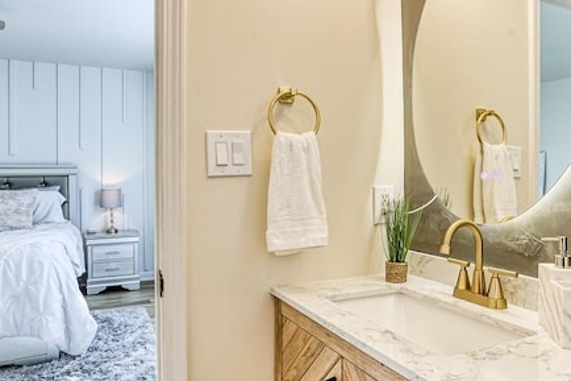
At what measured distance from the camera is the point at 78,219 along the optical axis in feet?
16.1

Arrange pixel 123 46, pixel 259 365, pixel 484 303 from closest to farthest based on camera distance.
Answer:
pixel 484 303 → pixel 259 365 → pixel 123 46

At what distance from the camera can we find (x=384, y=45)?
4.83ft

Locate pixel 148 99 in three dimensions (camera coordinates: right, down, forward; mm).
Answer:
(-1610, -1075, 5113)

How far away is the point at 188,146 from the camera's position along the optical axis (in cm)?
120

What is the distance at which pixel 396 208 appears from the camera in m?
1.44

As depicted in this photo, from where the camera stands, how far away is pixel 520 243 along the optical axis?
3.66 feet

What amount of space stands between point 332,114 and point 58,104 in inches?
170

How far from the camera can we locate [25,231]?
3.88 meters

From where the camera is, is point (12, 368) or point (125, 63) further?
point (125, 63)

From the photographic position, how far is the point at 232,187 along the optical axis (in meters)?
1.26

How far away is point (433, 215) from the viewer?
4.60ft

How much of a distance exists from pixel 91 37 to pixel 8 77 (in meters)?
1.40

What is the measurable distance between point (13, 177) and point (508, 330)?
4.91 m

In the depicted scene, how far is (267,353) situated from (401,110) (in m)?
0.92

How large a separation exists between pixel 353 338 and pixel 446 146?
73 centimetres

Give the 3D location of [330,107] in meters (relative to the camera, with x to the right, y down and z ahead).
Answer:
(0.15, -0.27, 1.39)

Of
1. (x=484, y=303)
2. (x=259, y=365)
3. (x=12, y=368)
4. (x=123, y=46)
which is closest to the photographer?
(x=484, y=303)

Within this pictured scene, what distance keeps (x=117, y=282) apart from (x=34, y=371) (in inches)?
77.5

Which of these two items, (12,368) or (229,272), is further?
(12,368)

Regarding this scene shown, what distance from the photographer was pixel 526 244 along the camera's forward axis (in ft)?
3.61

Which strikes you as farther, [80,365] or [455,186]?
[80,365]

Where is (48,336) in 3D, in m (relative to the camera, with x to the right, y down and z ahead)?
(-1.48, 0.91, 2.83)
